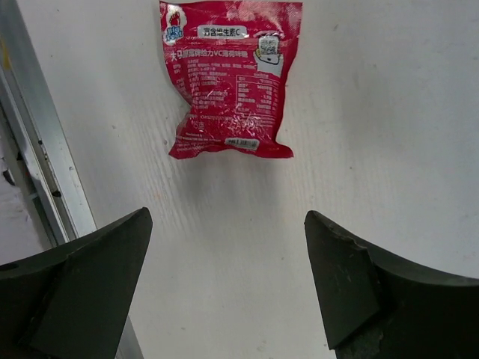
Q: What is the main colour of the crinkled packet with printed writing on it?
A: Red
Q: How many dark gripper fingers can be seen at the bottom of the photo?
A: There are two gripper fingers.
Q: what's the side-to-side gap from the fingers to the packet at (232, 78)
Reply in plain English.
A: The left/right gap between the gripper fingers and the packet at (232, 78) measures 0.1 cm to the right.
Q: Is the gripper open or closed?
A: The gripper is open.
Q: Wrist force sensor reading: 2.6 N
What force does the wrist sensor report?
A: 2.6 N
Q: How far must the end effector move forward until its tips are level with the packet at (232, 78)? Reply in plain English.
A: The remaining forward travel before the fingers are even with the packet at (232, 78) is 8.4 cm.
